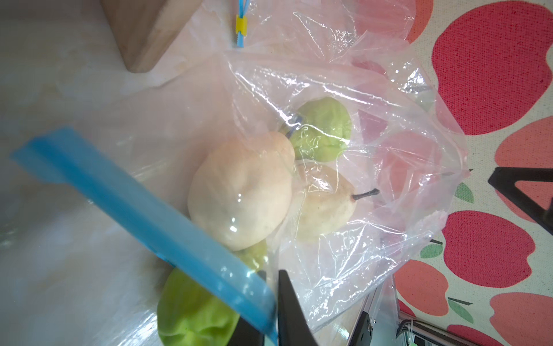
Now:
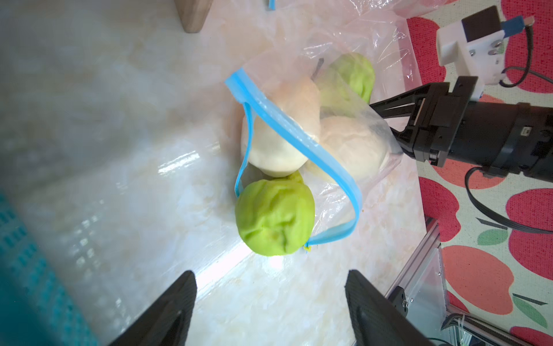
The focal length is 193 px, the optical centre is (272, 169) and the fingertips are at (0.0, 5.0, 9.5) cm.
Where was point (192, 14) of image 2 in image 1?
[143, 49]
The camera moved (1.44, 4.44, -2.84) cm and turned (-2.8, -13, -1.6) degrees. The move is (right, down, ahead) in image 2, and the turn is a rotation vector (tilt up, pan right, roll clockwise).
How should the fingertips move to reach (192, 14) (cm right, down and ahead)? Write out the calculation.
In image 1: (143, 49)
Lens distortion: small, but non-square pixels can throw off triangulation
Depth by eye: about 15.0 cm
Right of the camera: about -6.3 cm
Down from the camera: about -11.3 cm
From the fingertips = (right, down, depth) - fingertips = (-6.3, -11.3, 15.0) - (0.0, 5.0, 9.5) = (-6.3, -16.3, 5.5) cm
Would the fingertips close on that exact spot? no
